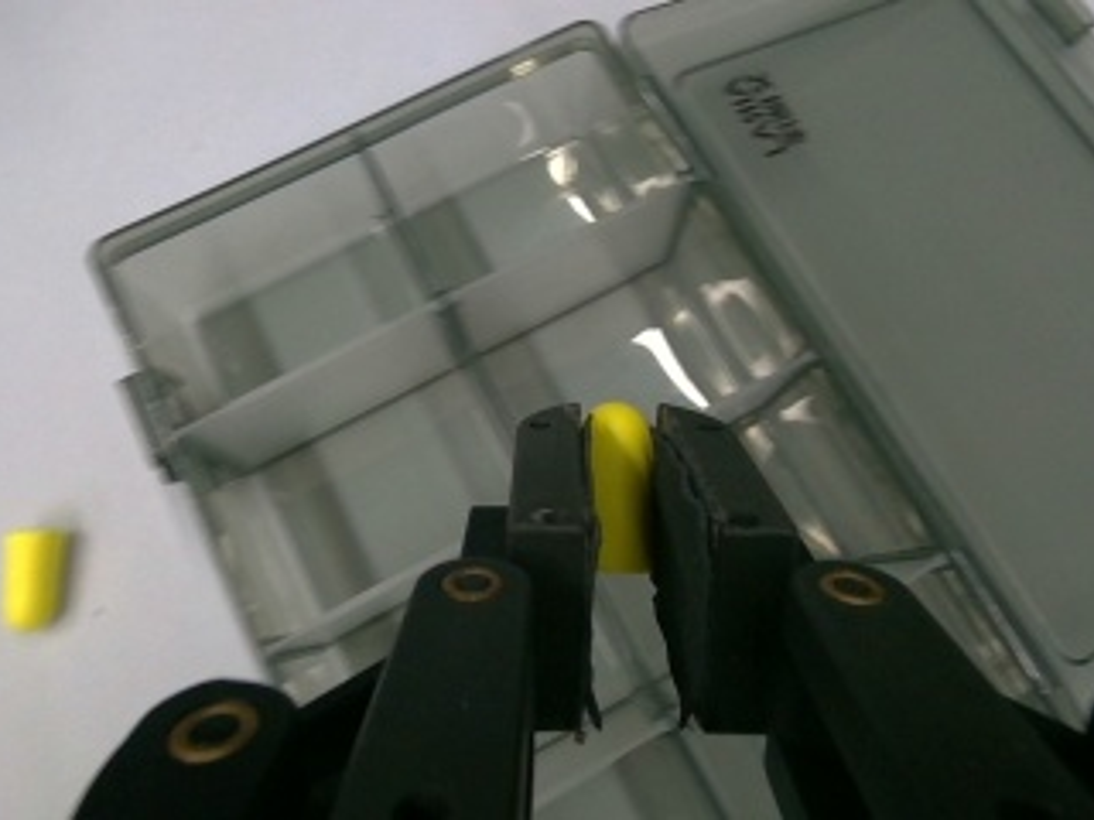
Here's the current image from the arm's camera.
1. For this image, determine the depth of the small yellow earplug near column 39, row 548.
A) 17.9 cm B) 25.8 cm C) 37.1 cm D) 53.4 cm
A
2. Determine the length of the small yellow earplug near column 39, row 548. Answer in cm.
2.3 cm
